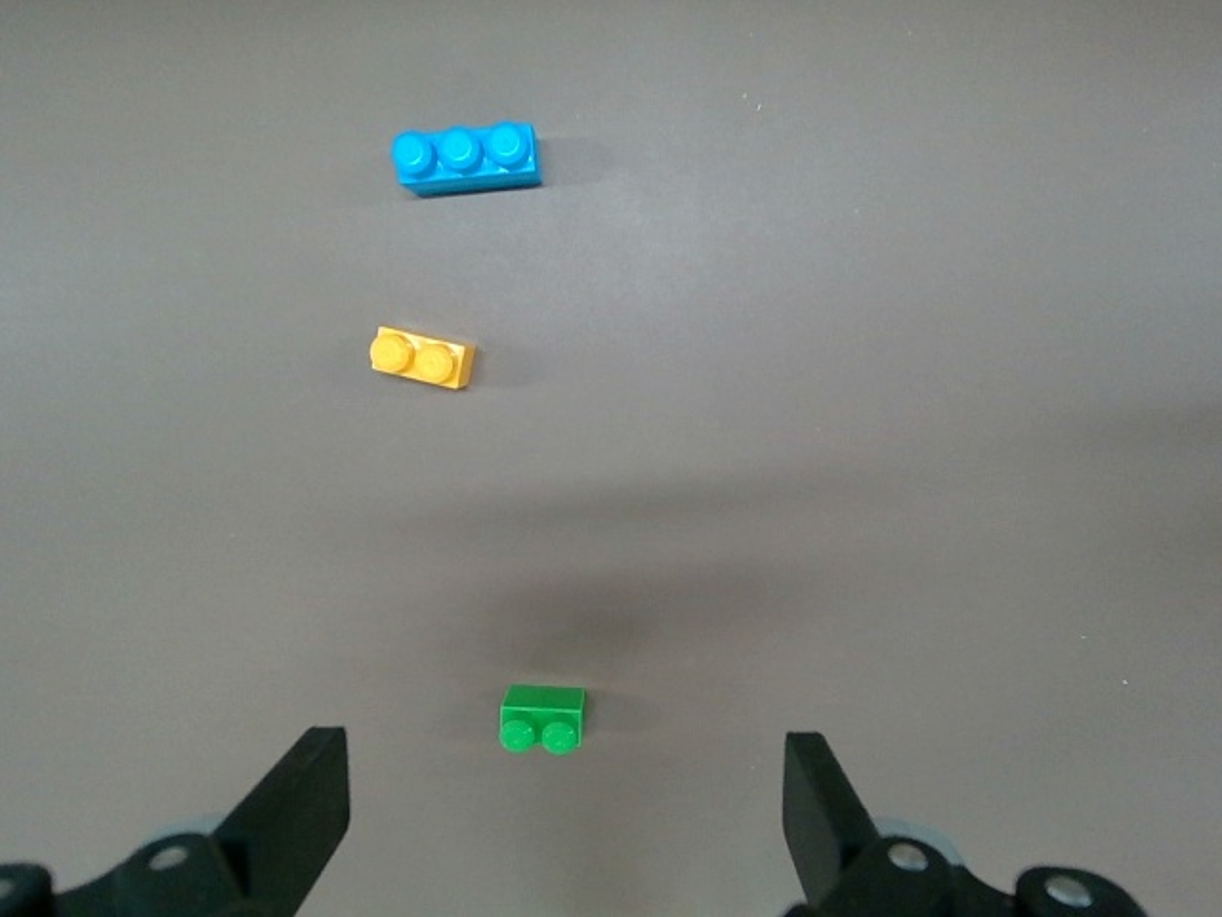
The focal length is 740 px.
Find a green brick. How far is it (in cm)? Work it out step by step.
Location: (545, 719)
Endpoints: (499, 717), (583, 722)
Apparent size = √((583 - 499)² + (722 - 717)²) = 84 px
Real size ≈ 6.4 cm
Depth = focal length × real size / apparent size = 740 × 6.4 / 84 = 56.4 cm
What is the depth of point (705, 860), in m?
0.622
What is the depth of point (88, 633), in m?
0.597
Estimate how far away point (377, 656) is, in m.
0.596
